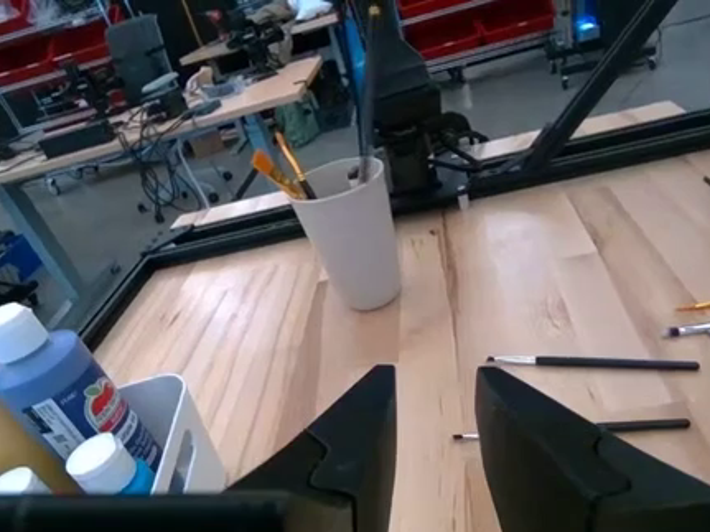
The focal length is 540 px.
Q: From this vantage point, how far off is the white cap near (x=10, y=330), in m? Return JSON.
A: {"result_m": 0.273}
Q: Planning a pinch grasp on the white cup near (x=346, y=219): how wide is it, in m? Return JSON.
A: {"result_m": 0.070}
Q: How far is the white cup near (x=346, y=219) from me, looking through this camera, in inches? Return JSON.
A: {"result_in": 17.0}
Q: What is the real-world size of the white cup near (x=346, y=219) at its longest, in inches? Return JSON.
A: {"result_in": 5.4}
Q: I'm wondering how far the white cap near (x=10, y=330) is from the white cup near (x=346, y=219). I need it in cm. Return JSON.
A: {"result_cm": 24.0}
